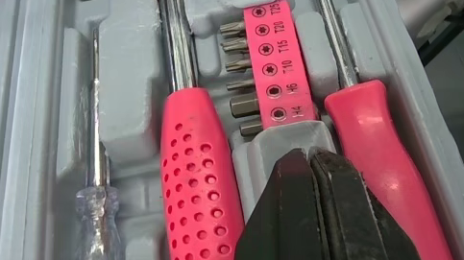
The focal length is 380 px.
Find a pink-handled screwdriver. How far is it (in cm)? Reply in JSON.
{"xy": [358, 110], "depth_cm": 10.7}
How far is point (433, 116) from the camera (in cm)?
10.4
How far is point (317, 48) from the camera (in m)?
0.119
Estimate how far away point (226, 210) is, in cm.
10.1
